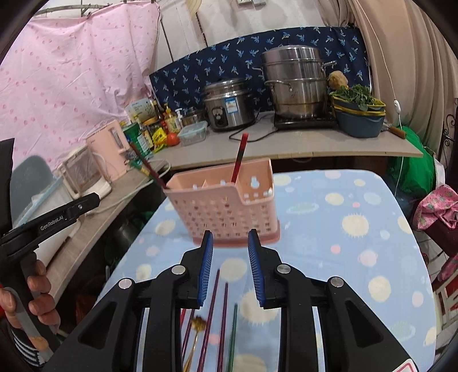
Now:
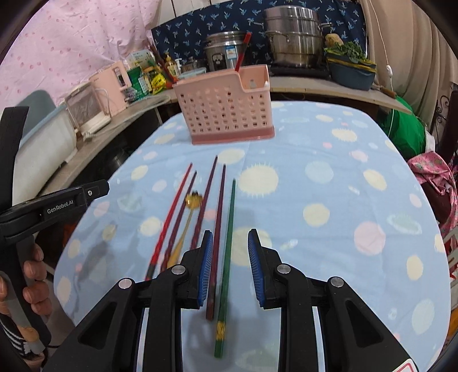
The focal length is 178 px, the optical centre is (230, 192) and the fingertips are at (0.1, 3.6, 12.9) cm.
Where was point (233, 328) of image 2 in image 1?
out of view
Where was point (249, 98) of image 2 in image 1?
[250, 209]
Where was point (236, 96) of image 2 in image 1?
[235, 208]
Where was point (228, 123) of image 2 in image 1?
[229, 231]
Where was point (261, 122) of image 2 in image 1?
[264, 229]
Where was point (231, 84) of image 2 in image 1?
[229, 195]
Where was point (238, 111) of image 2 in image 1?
[239, 221]
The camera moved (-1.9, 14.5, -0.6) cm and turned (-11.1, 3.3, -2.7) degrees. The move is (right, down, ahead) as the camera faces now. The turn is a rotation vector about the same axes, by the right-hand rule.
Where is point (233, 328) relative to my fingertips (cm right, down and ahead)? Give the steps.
Match in image 1: out of view, so can't triangulate
Depth by eye: about 13.4 cm
Right of the camera: about 0.3 cm
Down from the camera: about 13.0 cm
From the fingertips = (right, down, depth) - fingertips = (0.3, 13.0, 13.4) - (0.1, 3.6, 12.9) = (0.2, 9.4, 0.5) cm
Would the fingertips close on that exact spot? no
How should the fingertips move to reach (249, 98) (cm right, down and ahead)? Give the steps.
Match in image 1: (250, 209)
Lens distortion: too large to triangulate
Depth by eye: about 29.2 cm
Right of the camera: about 3.6 cm
Down from the camera: about -17.2 cm
From the fingertips = (right, down, depth) - fingertips = (3.6, -17.2, 29.2) - (0.1, 3.6, 12.9) = (3.5, -20.8, 16.3) cm
Would the fingertips close on that exact spot? no
